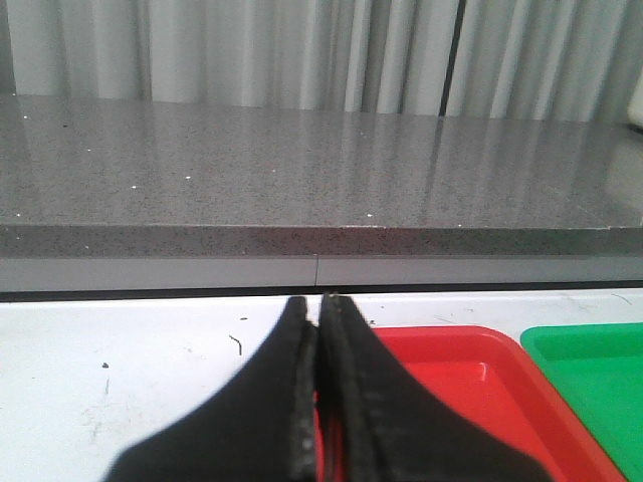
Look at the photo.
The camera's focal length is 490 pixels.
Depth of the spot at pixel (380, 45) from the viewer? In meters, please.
Measured from the camera, the spot at pixel (380, 45) is 1.175 m away.
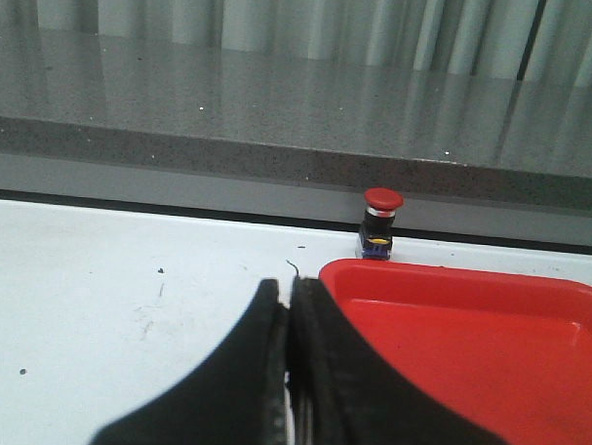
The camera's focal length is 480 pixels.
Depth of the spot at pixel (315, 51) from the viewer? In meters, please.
Measured from the camera, the spot at pixel (315, 51) is 1.095 m away.
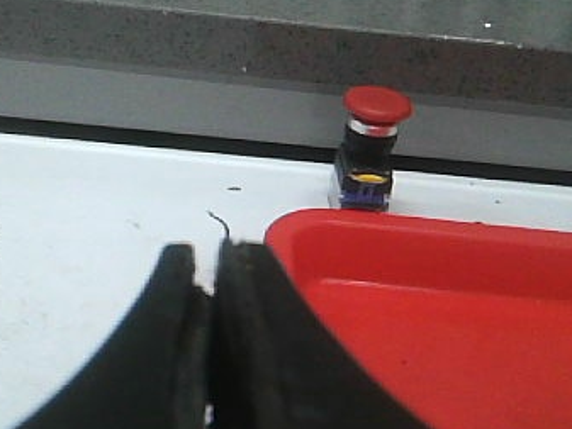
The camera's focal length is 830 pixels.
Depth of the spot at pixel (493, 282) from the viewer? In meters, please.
Measured from the camera, the spot at pixel (493, 282) is 0.446 m away.
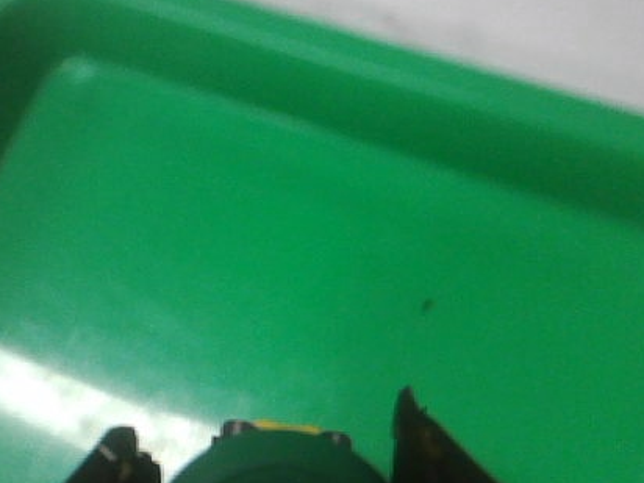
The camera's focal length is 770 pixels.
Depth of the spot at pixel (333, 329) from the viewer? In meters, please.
Measured from the camera, the spot at pixel (333, 329) is 0.231 m away.
